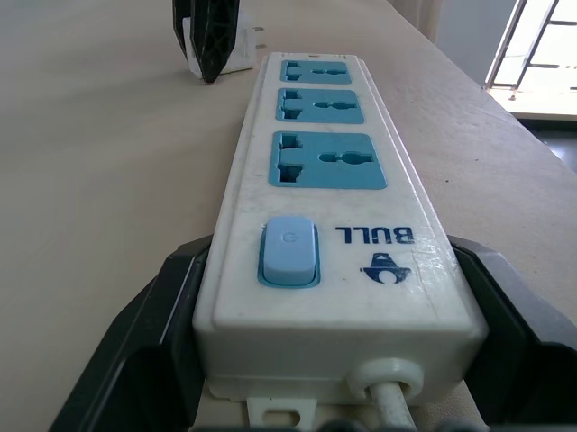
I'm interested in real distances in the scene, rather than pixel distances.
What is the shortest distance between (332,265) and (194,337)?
0.101ft

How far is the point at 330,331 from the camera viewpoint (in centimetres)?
6.5

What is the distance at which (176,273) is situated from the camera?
0.240 ft

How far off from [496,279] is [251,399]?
5.9cm

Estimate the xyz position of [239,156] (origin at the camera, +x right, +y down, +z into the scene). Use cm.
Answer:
(-1.5, -2.0, 11.3)

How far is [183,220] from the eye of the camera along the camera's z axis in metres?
0.127

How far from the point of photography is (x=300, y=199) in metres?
0.092

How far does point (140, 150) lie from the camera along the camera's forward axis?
0.166 metres

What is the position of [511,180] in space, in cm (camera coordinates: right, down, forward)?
(10.0, -1.7, 15.7)

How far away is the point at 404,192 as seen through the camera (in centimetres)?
9.4

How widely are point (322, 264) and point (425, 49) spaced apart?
314 mm

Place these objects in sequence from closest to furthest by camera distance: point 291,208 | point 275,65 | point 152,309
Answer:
point 152,309 < point 291,208 < point 275,65

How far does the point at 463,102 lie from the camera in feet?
0.741

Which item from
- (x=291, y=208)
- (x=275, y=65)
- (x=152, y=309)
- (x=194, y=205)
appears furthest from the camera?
(x=275, y=65)

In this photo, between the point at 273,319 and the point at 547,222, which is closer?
the point at 273,319

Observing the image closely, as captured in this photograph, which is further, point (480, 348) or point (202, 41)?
point (202, 41)

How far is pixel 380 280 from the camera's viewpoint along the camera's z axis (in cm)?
7.2

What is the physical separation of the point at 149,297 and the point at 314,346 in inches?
1.28

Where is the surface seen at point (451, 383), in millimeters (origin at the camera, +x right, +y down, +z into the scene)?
(35, 35, 75)

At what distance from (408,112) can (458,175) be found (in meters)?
0.068

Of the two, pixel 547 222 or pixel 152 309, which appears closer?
pixel 152 309

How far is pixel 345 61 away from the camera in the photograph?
189mm
